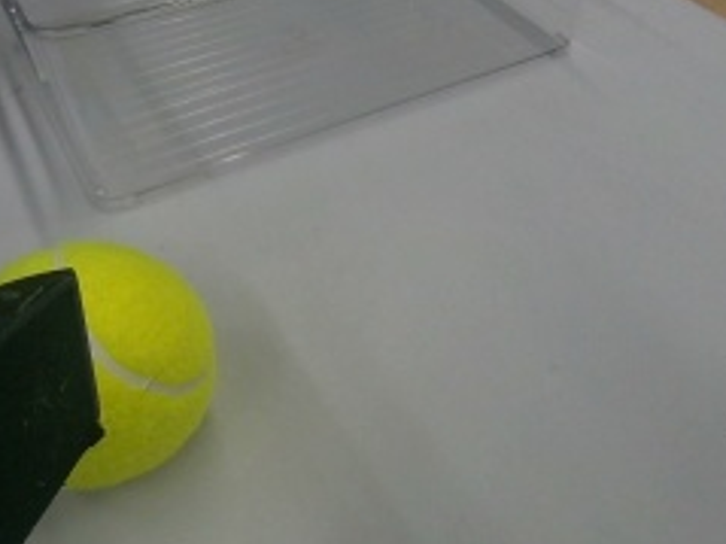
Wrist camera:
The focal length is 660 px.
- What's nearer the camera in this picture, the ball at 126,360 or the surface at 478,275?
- The ball at 126,360
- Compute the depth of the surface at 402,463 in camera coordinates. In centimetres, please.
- 19.9 centimetres
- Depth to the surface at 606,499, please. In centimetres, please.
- 19.1 centimetres
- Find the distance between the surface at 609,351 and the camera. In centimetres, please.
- 22.8 centimetres
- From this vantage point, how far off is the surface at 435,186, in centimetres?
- 28.2 centimetres
